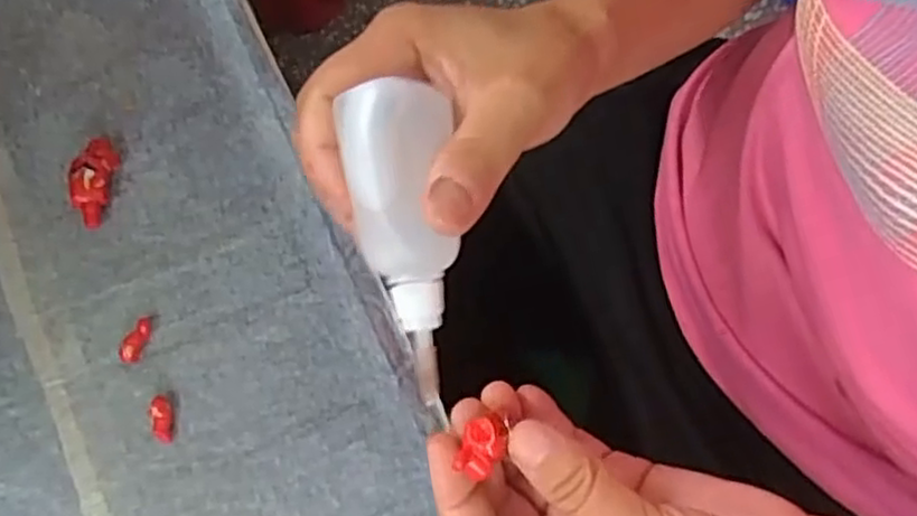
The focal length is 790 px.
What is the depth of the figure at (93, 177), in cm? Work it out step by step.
Opposite edges: (109, 138), (86, 227)
Physical size ≈ 4.1 cm
Apparent size = √((109 − 86)² + (227 − 138)²) = 92 px
Depth = focal length × physical size ÷ apparent size = 790 × 4.1 ÷ 92 = 35.2 cm
